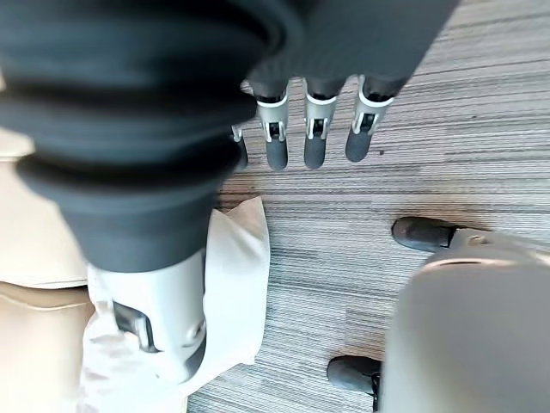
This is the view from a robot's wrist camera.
Measured from the camera, the farther of the spot at (198, 246) and the spot at (434, 110) is the spot at (434, 110).
Relative to the camera, the spot at (38, 27) sits at a depth of 1.4 in.
The spot at (325, 358) and the spot at (430, 298) sit about 20.4 in from each other.
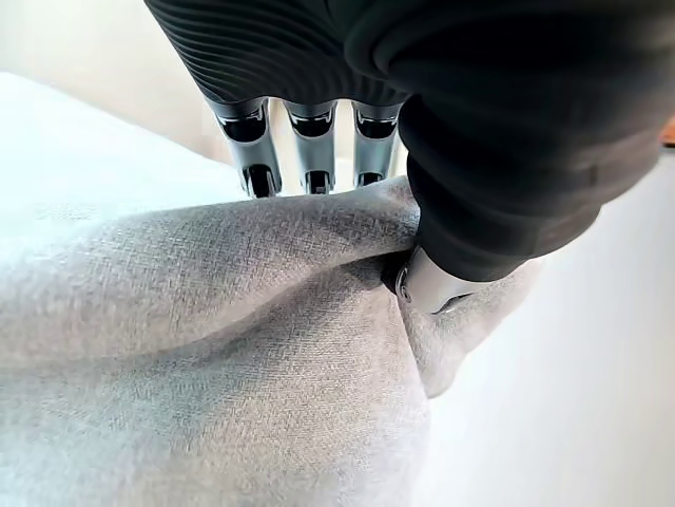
Measured from the camera, the farther of the spot at (156, 286) and the spot at (30, 95) is the spot at (30, 95).
Relative to the camera, the spot at (70, 121) sits at a depth of 9.7 in.
The spot at (130, 251) and the spot at (30, 95) sit about 12.1 in from each other.
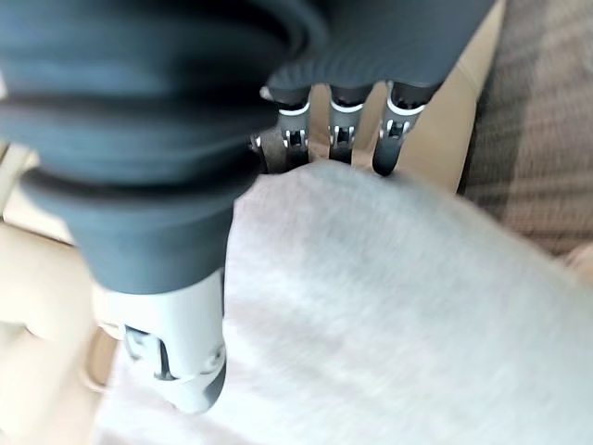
Measured from the camera, the farther of the spot at (207, 353) and the spot at (272, 367) is the spot at (272, 367).
Relative to the camera, the spot at (337, 246) sits at a depth of 5.2 in.
The spot at (337, 246) and the spot at (161, 299) sit about 3.6 in from each other.
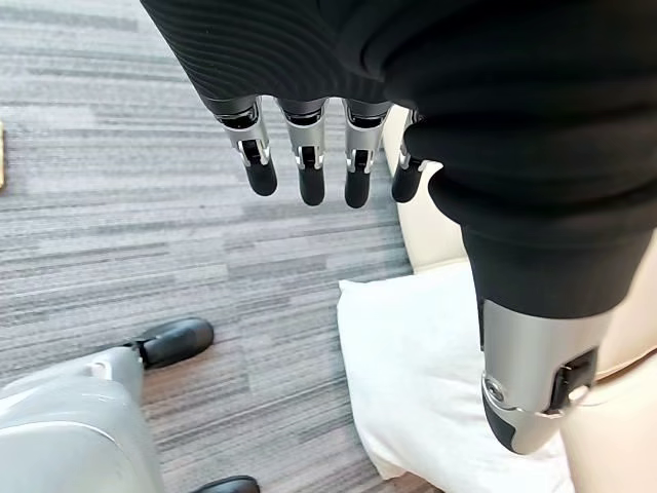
Measured from the camera, the farther of the spot at (394, 221) and the spot at (342, 428) is the spot at (394, 221).
Relative to the camera, the spot at (235, 107) sits at a depth of 4.5 in.
The spot at (342, 428) and the spot at (186, 236) sit about 18.8 in from each other.
